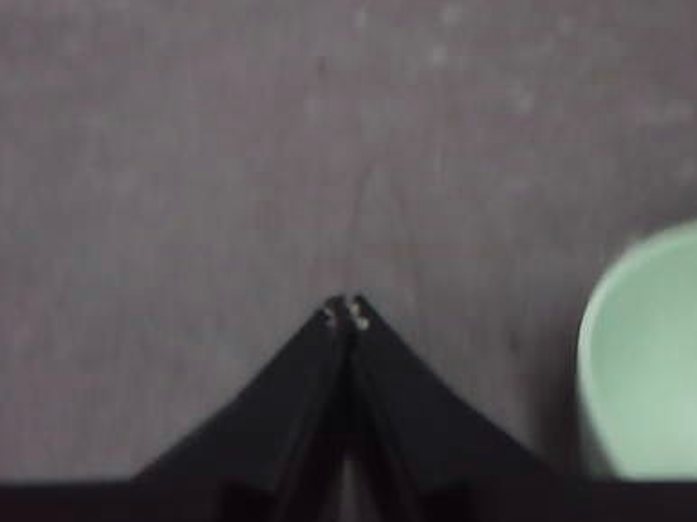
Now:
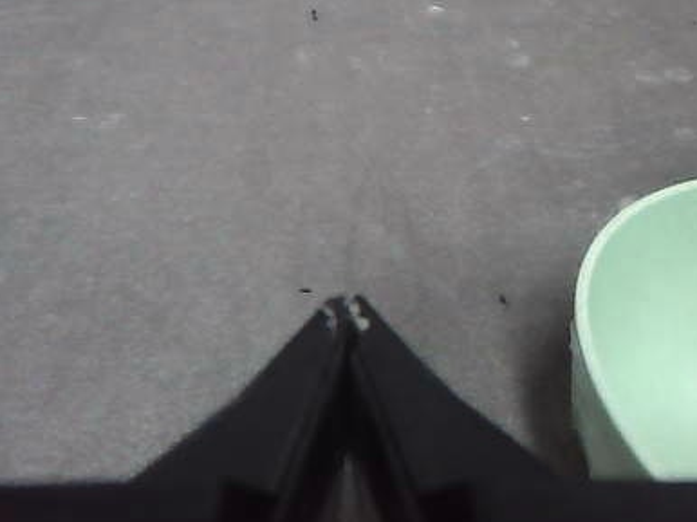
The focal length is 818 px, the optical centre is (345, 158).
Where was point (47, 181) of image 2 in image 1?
[68, 240]
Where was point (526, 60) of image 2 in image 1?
[529, 103]
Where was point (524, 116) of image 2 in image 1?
[529, 159]
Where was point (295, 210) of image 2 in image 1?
[307, 260]
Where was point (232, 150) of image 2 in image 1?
[245, 203]
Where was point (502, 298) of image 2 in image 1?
[512, 340]
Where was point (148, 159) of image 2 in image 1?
[165, 215]
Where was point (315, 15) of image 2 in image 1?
[322, 66]
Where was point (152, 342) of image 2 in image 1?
[172, 396]
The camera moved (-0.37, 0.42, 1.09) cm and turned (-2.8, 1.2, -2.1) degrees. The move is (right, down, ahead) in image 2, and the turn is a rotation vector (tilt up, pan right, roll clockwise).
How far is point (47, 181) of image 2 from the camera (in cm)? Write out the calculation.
In image 1: (68, 240)
Lens distortion: small
With the camera's turn undone = (68, 240) rotated by (2.8, -1.2, 2.1) degrees = (48, 190)
Disparity in y = 190 - 181 = 9 px, too small to triangulate
Depth ≈ 36.3 cm
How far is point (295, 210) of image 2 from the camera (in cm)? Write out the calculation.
In image 1: (307, 260)
Lens distortion: small
With the camera's turn undone = (307, 260) rotated by (2.8, -1.2, 2.1) degrees = (287, 218)
Disparity in x = 287 - 295 = -8 px, too small to triangulate
Depth ≈ 35.0 cm
